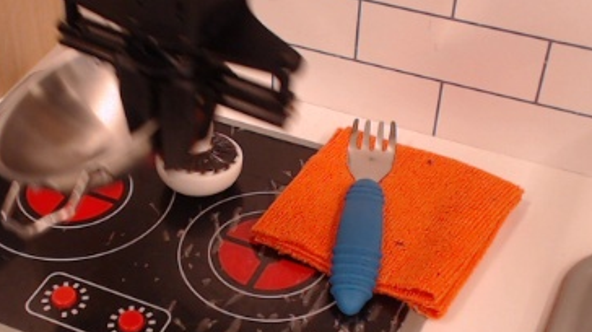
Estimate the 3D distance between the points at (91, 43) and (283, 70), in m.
0.083
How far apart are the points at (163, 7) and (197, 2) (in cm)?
1.3
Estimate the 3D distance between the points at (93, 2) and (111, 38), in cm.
1.9
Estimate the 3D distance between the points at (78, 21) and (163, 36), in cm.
5.0
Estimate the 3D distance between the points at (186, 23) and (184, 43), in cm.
0.8
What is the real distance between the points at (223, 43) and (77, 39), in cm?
6.6
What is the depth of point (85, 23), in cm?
39.1
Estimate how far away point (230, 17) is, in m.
0.371
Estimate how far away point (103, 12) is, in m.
0.367
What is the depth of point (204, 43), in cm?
35.9
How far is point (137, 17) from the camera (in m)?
0.358
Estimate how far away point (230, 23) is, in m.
0.368
